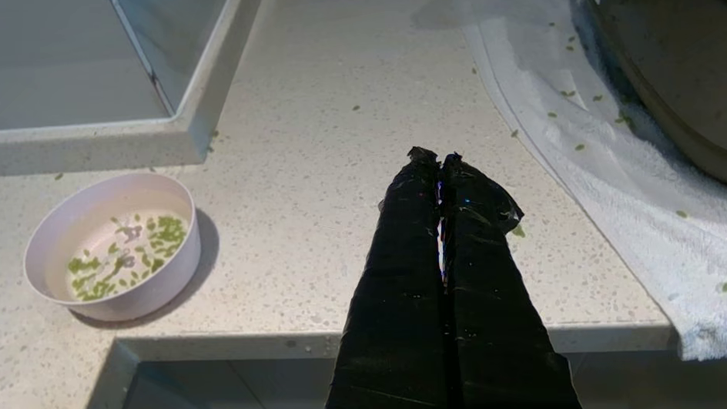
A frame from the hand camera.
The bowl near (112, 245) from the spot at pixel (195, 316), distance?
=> 0.097 meters
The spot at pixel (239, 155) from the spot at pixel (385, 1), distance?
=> 0.313 meters
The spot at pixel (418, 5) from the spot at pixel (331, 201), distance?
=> 0.341 meters
